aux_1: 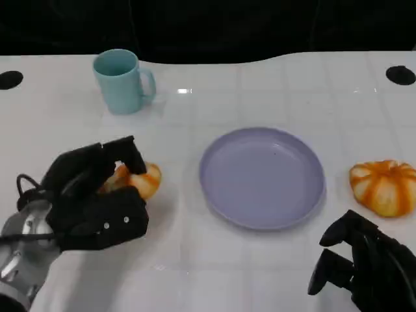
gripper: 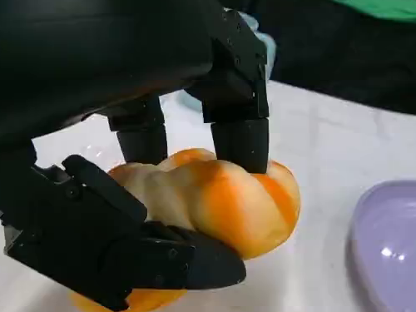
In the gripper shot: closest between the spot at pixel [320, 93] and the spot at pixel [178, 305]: the spot at pixel [178, 305]
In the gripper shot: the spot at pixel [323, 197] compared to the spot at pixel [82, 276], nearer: the spot at pixel [82, 276]
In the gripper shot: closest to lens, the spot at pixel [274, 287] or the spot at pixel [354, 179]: the spot at pixel [274, 287]
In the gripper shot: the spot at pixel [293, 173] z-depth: 0.307 m
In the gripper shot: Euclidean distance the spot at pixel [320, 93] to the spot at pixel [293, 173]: 0.404 m
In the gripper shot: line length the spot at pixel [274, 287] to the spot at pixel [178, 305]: 0.062 m
